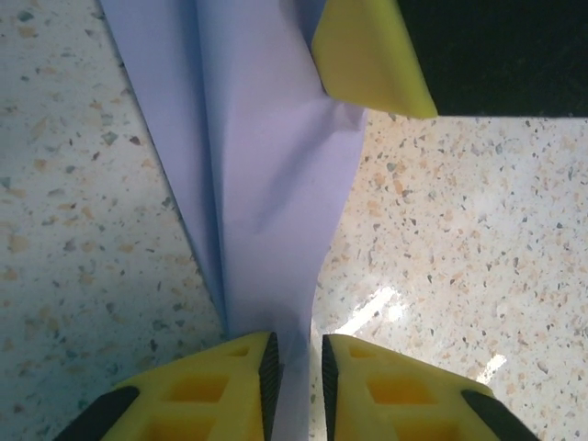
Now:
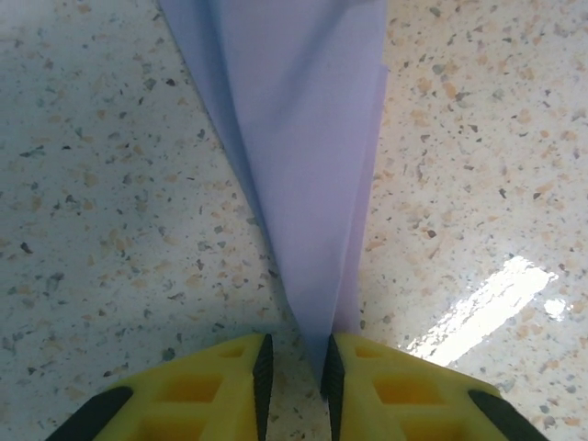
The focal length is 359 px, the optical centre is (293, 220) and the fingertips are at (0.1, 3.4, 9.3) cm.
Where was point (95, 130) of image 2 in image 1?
[29, 183]
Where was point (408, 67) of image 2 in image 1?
[368, 161]
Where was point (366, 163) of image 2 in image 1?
[327, 246]
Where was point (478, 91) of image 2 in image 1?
[418, 190]
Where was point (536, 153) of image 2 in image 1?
[454, 247]
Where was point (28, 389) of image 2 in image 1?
out of view
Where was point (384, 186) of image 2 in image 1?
[341, 269]
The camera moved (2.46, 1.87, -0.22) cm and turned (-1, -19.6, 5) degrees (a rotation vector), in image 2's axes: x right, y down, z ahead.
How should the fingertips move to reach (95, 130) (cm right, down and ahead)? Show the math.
In image 1: (29, 183)
Lens distortion: small
Corrected for the turn = (29, 183) rotated by (1, 19.6, -5) degrees = (183, 198)
Parallax in x = 183 - 95 = 88 px
Pixels from centre = 183 - 293 = -110 px
Depth = (focal length · move right - pixels from centre · move ahead) / parallax = (359 · 2.46 - (-110) · (-0.22)) / 88 = (883.14 - 24.2) / 88 = 858.94 / 88 = 9.8 cm
Right of the camera = (x - centre x) · depth / focal length = (95 - 293) · 9.8 / 359 = -5.4 cm
Down from the camera = (y - centre y) · depth / focal length = (130 - 220) · 9.8 / 359 = -2.5 cm
From the fingertips = (right, down, depth) - fingertips = (-5.4, -2.5, 9.8) - (0.1, 3.4, 9.3) = (-5.5, -5.9, 0.5) cm
Is that point where the fingertips would close? no
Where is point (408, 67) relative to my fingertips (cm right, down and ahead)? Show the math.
In image 1: (368, 161)
Lens distortion: small
Corrected for the turn = (368, 161) rotated by (1, 19.6, -5) degrees = (505, 132)
Parallax in x = 505 - 408 = 97 px
Pixels from centre = 505 - 293 = 212 px
Depth = (focal length · move right - pixels from centre · move ahead) / parallax = (359 · 2.46 - 212 · (-0.22)) / 97 = (883.14 - (-46.64)) / 97 = 929.78 / 97 = 9.6 cm
Right of the camera = (x - centre x) · depth / focal length = (408 - 293) · 9.6 / 359 = 3.1 cm
Down from the camera = (y - centre y) · depth / focal length = (67 - 220) · 9.6 / 359 = -4.1 cm
From the fingertips = (right, down, depth) - fingertips = (3.1, -4.1, 9.6) - (0.1, 3.4, 9.3) = (3.0, -7.5, 0.3) cm
Is that point where the fingertips would close? no
